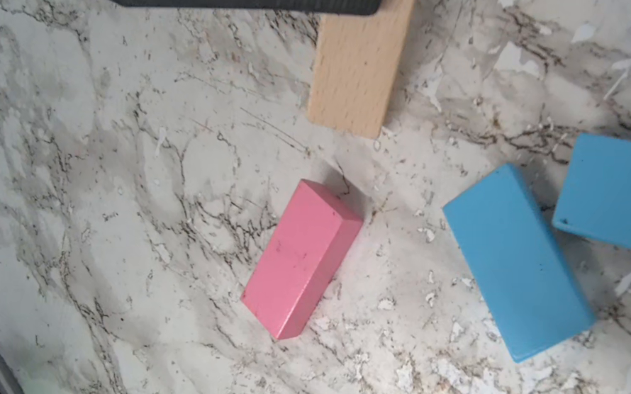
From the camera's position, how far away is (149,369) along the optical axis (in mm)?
284

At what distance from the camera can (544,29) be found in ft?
0.552

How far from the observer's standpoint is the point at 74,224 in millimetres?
342

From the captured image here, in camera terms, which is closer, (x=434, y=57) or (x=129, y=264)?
(x=434, y=57)

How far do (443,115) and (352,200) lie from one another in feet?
0.168

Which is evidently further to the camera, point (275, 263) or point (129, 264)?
point (129, 264)

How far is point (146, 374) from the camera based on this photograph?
285mm

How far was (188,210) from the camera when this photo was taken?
0.901ft

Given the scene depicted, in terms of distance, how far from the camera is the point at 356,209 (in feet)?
0.682

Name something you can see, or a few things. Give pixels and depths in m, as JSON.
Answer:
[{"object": "pink block", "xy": [303, 259], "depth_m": 0.204}, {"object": "tan block", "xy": [361, 53], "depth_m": 0.170}]

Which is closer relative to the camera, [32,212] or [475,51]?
[475,51]

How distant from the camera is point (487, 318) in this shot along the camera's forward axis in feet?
0.543

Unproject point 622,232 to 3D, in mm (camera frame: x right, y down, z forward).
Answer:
(92, 9, 130)

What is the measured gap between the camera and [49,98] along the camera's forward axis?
0.371 metres

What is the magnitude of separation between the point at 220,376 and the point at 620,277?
0.194 m

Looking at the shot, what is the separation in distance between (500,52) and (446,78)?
0.073 ft

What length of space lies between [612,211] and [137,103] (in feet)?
0.869

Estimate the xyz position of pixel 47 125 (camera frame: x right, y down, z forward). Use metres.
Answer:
(-0.175, -0.040, 0.372)
